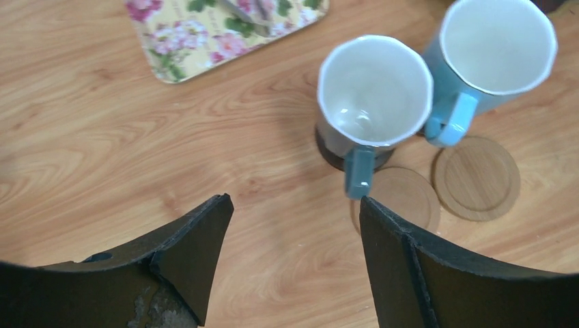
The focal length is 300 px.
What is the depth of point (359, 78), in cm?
24.6
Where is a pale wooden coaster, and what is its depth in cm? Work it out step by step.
Pixel: (477, 177)
Edge pixels: (440, 198), (514, 161)
Size in pixels = √((514 - 440)² + (198 - 161)²) = 83 px
Actual size ≈ 9.1 cm
Distance = focal length · actual size / size in pixels = 300 · 9.1 / 83 = 32.9 cm
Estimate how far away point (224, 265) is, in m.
0.308
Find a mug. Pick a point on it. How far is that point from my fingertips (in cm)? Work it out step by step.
Where the fingertips would meet: pixel (292, 201), depth ≈ 14.9 cm
Mug: pixel (489, 55), depth ≈ 24.3 cm
Forward = object depth - fingertip depth = 24.3 - 14.9 = 9.4 cm
Right of the fingertips ≈ 16.3 cm
Down from the fingertips ≈ -11.1 cm
Total distance = √(forward² + right² + down²) = √(9.4² + 16.3² + (-11.1)²) = 21.8 cm
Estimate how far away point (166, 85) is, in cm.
34.2
